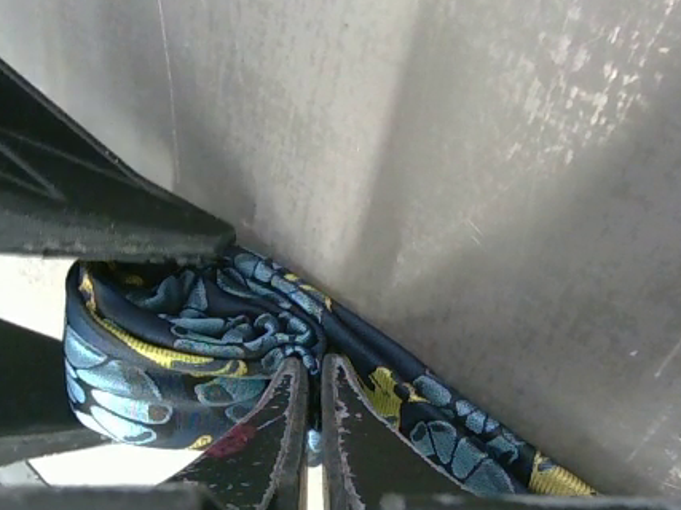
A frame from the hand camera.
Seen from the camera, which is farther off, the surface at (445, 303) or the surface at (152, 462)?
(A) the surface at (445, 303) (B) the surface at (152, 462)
B
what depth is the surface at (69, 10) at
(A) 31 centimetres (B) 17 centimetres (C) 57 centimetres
B
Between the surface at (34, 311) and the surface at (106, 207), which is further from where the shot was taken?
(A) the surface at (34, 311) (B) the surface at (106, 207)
A
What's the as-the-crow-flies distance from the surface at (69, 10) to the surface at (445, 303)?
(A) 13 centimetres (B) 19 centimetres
A
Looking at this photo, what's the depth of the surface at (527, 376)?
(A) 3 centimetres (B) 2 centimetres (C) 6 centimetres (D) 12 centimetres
D
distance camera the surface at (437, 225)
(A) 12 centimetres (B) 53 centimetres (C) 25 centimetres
A
